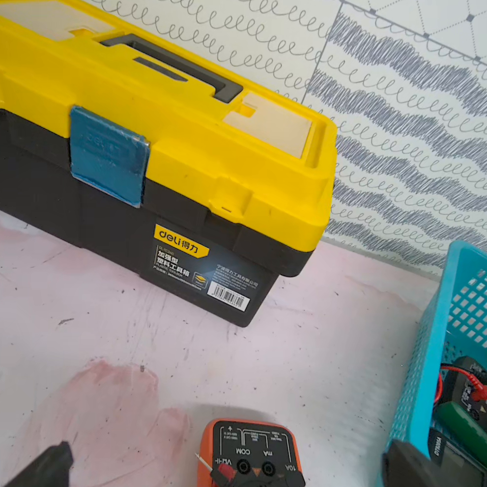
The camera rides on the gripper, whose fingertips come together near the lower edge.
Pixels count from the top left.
Estimate depth: the toolbox at pixel x=123, y=144.
A. 431mm B. 250mm
B
Looking down the gripper's axis, how far ahead of the tips is the orange multimeter at pixel x=257, y=447?
A. 106mm B. 69mm
A
Right or left: which way to slide the gripper toward the orange multimeter at pixel x=257, y=447?
A. right B. left
A
Q: in the end effector's frame, how should the end effector translate to align with the toolbox at pixel x=123, y=144?
A. left by 80mm, down by 58mm B. left by 80mm, up by 58mm C. right by 80mm, down by 58mm D. right by 80mm, up by 58mm
B
